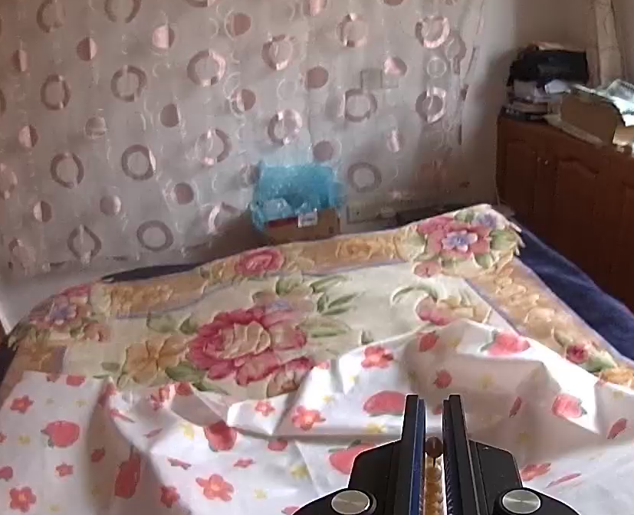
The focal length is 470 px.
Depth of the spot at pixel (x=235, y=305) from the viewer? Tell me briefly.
Maybe 1.17 metres.
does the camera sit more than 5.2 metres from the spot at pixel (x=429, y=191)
Nope
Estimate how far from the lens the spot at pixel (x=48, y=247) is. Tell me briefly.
About 1.85 metres from the camera.
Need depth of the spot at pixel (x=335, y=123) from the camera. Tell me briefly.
Somewhere near 1.95 metres.
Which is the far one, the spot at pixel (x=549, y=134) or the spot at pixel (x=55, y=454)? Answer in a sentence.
That would be the spot at pixel (x=549, y=134).
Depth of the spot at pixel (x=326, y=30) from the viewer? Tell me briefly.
Maybe 1.77 metres.
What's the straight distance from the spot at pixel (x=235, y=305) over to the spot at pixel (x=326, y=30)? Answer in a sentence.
The distance is about 1.21 metres.
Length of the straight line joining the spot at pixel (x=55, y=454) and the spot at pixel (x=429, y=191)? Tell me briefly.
1.83 metres
